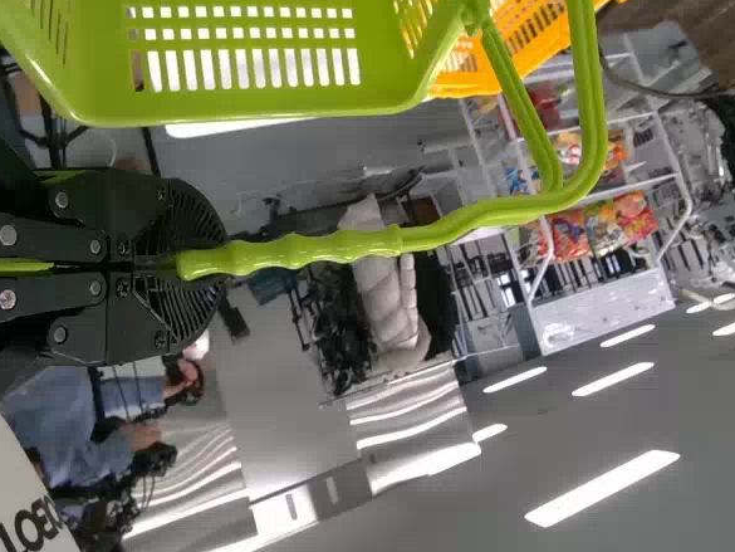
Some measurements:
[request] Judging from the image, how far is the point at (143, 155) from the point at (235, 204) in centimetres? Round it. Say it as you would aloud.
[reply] One hundred eight centimetres.
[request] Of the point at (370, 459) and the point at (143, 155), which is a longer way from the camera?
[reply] The point at (370, 459).
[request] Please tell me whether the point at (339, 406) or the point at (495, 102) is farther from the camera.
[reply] The point at (339, 406).
